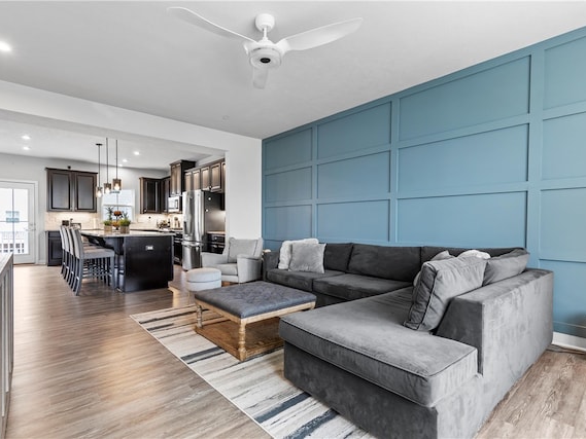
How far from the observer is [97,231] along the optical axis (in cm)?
657

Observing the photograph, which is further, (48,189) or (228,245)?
(48,189)

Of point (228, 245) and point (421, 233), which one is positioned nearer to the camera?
point (421, 233)

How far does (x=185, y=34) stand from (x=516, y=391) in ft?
12.4

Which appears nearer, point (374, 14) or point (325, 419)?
point (325, 419)

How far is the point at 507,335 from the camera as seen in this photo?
1.98 m

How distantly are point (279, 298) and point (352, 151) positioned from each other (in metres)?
2.67

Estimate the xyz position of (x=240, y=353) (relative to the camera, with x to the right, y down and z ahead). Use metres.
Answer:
(-0.43, 1.09, 2.53)

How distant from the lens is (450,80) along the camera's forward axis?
361 centimetres

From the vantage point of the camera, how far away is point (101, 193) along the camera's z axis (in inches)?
282

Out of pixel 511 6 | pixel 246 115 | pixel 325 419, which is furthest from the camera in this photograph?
pixel 246 115

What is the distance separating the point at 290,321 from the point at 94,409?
132 cm

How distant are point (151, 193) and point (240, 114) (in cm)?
577

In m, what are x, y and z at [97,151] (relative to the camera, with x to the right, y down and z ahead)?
(-4.66, -1.62, 7.22)

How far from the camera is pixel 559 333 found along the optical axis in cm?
300

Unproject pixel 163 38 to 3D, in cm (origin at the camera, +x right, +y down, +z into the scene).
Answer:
(-118, -164, 278)

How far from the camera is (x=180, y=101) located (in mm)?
4203

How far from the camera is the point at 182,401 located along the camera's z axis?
6.50 feet

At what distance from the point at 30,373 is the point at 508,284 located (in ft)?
11.5

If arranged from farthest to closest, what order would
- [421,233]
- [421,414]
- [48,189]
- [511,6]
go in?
[48,189] > [421,233] > [511,6] > [421,414]

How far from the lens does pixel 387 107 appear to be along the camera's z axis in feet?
13.8

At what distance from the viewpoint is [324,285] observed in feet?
11.8

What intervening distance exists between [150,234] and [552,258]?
5351 mm
